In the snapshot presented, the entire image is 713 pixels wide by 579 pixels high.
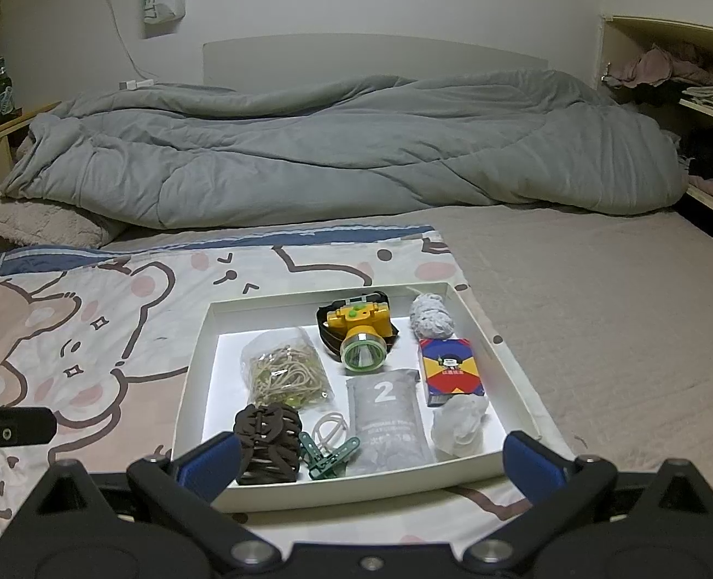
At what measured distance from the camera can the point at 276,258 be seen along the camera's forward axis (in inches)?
25.49

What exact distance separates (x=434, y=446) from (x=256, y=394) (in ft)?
0.625

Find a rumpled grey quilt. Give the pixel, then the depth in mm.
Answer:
(345, 151), 848 mm

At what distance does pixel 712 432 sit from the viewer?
344 millimetres

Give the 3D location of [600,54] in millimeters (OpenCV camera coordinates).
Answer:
(910, -942, 1170)

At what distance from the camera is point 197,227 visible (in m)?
0.828

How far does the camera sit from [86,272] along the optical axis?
638mm

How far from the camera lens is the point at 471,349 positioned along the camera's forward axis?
0.464 meters

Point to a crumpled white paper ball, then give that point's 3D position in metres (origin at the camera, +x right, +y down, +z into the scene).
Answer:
(460, 425), at (0.091, 0.118, 0.335)

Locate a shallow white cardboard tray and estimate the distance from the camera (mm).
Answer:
(192,387), 390 mm

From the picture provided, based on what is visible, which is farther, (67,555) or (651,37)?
(651,37)

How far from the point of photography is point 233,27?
42.22 inches

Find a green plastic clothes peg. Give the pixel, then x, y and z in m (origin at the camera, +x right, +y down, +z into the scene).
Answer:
(329, 461), at (-0.025, 0.148, 0.330)

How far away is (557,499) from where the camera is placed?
0.205 ft

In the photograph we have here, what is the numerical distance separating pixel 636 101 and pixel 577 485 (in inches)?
59.54

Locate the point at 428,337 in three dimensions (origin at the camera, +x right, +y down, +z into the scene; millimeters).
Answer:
(85, 57, 476)

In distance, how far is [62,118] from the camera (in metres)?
0.822

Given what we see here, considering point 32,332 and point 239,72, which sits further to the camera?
point 239,72

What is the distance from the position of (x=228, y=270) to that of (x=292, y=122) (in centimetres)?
50.8

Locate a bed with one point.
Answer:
[613,304]

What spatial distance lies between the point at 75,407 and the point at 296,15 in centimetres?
123.3

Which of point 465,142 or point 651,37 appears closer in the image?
point 465,142
